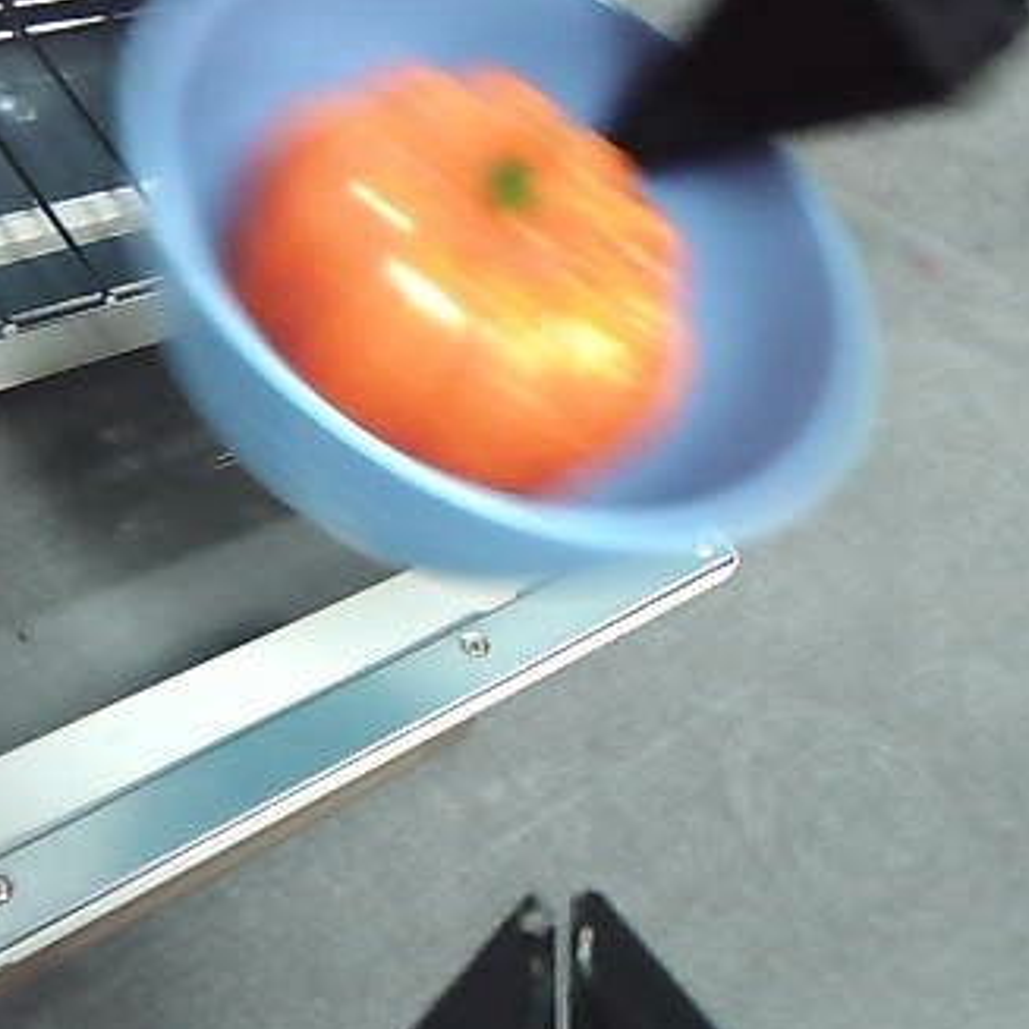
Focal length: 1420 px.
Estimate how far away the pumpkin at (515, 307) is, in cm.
26.2
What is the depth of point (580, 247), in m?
0.262
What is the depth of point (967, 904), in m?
0.408
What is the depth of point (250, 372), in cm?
22.6
